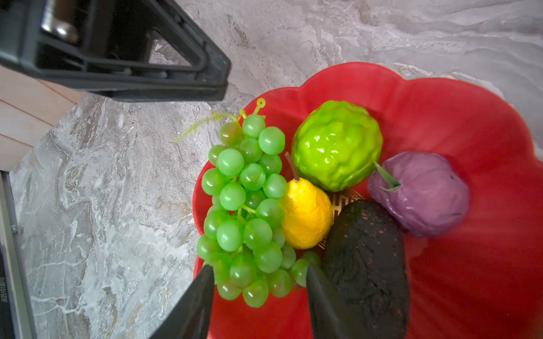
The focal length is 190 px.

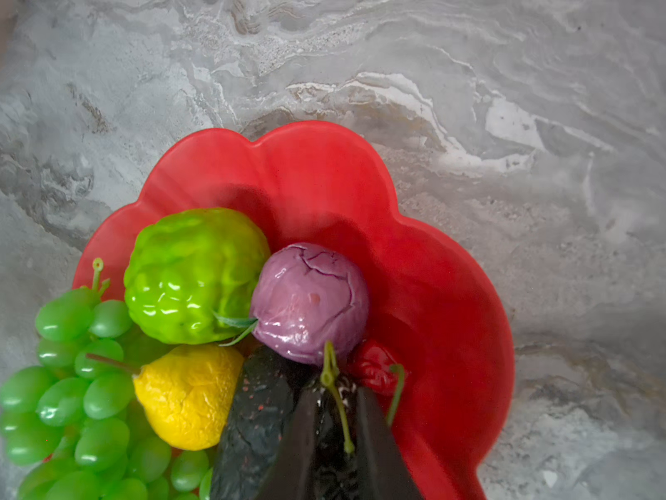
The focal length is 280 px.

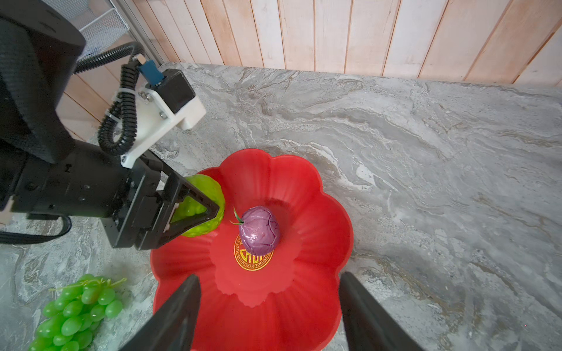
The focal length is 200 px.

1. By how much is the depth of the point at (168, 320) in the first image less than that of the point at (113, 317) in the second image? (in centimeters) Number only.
8.0
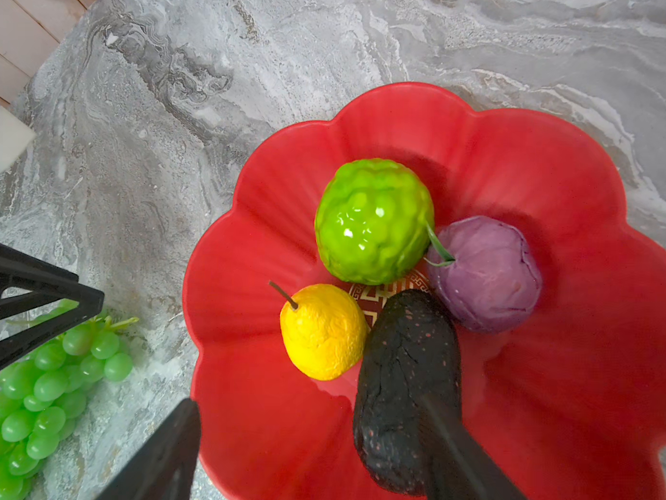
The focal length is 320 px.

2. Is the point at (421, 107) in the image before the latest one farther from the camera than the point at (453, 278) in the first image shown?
Yes
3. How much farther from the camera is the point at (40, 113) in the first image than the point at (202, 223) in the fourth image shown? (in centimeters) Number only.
17.3
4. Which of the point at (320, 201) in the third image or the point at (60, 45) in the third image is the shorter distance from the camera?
point at (60, 45) in the third image
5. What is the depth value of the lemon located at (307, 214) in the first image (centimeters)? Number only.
13.8
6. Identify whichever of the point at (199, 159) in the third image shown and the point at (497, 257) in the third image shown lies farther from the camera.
point at (199, 159) in the third image shown
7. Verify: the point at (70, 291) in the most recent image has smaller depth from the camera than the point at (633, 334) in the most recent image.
No
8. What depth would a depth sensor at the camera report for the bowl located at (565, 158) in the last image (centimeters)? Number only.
17.8
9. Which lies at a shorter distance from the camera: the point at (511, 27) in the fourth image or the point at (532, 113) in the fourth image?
point at (532, 113) in the fourth image
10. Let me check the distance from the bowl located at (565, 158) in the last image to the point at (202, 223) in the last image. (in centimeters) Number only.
25.8
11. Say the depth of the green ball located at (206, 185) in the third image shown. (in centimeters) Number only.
23.8
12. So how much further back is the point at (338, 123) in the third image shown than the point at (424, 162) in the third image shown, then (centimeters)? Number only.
7.3
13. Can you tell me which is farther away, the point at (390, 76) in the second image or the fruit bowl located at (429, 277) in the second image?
point at (390, 76) in the second image
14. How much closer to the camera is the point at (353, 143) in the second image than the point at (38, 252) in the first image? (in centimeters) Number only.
16.2
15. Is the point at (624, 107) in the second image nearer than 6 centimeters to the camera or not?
No
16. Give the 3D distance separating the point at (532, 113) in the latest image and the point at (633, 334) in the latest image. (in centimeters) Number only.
11.1
